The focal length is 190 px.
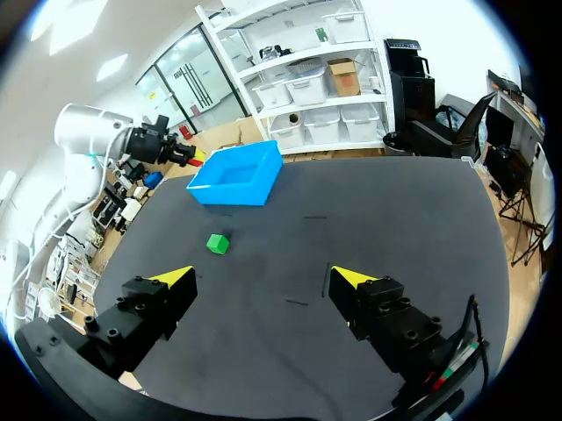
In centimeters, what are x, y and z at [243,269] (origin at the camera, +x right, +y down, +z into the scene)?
(-4.9, 11.9, 32.3)

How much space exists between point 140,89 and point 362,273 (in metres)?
5.245

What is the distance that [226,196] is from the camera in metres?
0.433

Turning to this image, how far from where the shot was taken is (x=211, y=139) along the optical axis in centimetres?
316.2

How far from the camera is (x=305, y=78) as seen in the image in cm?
103.9

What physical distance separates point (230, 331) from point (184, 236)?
0.290 meters

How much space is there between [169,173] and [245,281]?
3.122 metres

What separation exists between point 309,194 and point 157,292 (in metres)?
0.355

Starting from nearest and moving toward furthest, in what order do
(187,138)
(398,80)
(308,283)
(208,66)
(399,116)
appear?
(308,283)
(398,80)
(399,116)
(208,66)
(187,138)

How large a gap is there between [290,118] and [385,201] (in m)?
1.233

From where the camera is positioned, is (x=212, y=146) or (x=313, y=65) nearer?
(x=313, y=65)

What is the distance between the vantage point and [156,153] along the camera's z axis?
1.099 ft

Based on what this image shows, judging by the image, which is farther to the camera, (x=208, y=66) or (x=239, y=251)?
(x=208, y=66)

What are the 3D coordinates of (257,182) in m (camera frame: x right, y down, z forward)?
(-0.026, -0.046, 0.389)

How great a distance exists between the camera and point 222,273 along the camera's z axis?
1.093ft

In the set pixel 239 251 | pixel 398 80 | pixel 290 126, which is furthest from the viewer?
pixel 290 126

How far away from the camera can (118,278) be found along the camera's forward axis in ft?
1.451

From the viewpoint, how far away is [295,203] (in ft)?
1.272

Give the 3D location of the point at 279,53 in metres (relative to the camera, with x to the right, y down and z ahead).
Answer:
(0.074, -1.188, 1.093)

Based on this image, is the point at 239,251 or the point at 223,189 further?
the point at 223,189

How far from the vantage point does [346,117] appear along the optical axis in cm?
131.1

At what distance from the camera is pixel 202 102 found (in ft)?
10.928

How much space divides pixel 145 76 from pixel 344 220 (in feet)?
16.223
